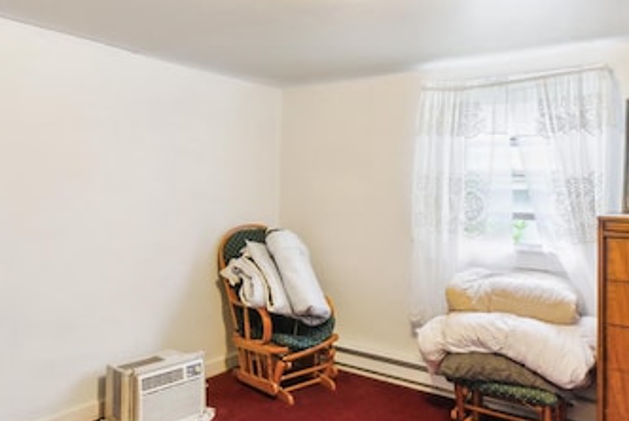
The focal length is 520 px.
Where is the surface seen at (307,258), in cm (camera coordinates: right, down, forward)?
(-6, 34, 386)

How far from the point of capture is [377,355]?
13.0ft

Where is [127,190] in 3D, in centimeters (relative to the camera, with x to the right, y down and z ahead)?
(-117, -13, 320)

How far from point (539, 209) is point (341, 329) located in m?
1.76

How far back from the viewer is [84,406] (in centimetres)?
300

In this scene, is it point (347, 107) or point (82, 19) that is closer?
point (82, 19)

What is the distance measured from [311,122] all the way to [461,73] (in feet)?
4.11

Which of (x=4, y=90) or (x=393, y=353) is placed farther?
(x=393, y=353)

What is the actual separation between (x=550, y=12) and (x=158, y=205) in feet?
8.26

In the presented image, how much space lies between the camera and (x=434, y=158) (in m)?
3.60

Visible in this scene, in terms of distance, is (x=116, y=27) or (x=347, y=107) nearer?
(x=116, y=27)

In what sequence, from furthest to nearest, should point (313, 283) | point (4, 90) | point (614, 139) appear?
point (313, 283), point (614, 139), point (4, 90)

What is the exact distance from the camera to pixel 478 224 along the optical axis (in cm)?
347

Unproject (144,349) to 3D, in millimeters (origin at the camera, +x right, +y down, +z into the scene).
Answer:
(-1091, 881, 3340)

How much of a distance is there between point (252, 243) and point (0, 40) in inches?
79.7

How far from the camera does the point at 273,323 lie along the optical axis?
362 centimetres

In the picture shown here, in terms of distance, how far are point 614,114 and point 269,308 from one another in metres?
2.35

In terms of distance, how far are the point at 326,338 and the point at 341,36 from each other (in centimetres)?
201

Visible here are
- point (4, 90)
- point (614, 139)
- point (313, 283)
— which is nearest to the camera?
point (4, 90)

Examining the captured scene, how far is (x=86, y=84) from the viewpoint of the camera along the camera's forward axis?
2935mm

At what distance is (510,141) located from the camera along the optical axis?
11.0 feet

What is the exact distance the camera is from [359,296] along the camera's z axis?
4093 mm

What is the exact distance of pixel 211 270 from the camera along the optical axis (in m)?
3.83
